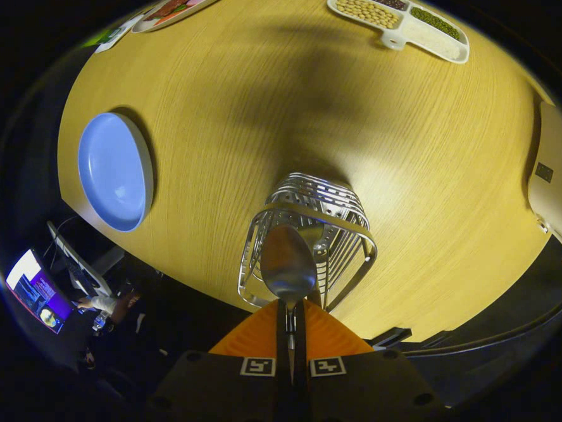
depth of point (162,184): 24 centimeters
sensor-to-point (143,154) distance: 20 centimeters
nearer of point (267,164) and point (211,211): point (267,164)
